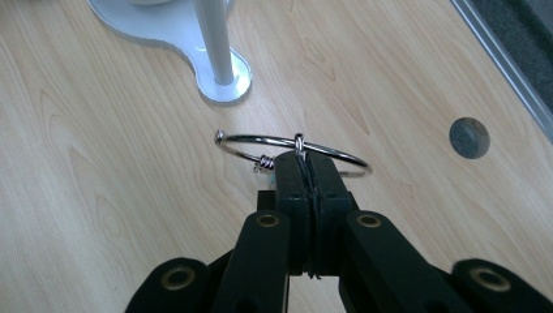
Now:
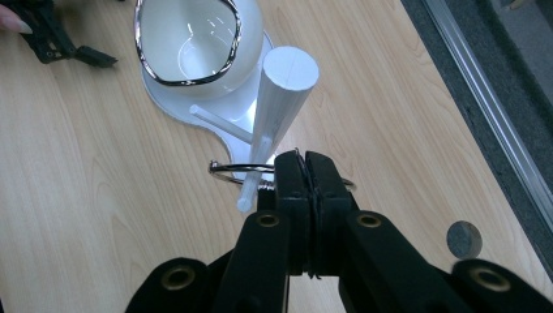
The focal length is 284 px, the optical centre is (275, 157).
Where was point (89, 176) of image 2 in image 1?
[38, 109]
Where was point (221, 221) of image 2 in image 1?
[192, 141]
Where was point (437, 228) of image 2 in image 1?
[438, 128]
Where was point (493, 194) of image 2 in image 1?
[497, 86]
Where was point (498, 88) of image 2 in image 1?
[493, 24]
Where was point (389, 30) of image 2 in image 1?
out of view
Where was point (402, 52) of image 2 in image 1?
out of view
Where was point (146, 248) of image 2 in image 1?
[111, 179]
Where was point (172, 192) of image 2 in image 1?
[134, 116]
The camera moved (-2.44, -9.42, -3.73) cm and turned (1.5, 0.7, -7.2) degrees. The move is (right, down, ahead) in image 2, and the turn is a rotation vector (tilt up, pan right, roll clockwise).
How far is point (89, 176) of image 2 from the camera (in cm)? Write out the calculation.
Same point in image 1: (38, 109)
Lens distortion: small
Without the rotation = (38, 109) rotated by (-1.5, -0.7, 7.2) degrees = (41, 87)
Disparity in y = 87 - 176 = -89 px
Pixels from centre = 87 - 157 = -70 px
Depth = (focal length * move down - pixels from centre * move ahead) / disparity = (284 * (-9.42) - (-70) * (-3.73)) / (-89) = (-2675.28 - 261.1) / (-89) = -2936.38 / (-89) = 33.0 cm
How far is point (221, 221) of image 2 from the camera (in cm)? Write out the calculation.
Same point in image 1: (192, 141)
Lens distortion: small
Without the rotation = (192, 141) rotated by (-1.5, -0.7, 7.2) degrees = (191, 138)
Disparity in y = 138 - 221 = -83 px
Pixels from centre = 138 - 157 = -19 px
Depth = (focal length * move down - pixels from centre * move ahead) / disparity = (284 * (-9.42) - (-19) * (-3.73)) / (-83) = (-2675.28 - 70.87) / (-83) = -2746.15 / (-83) = 33.1 cm
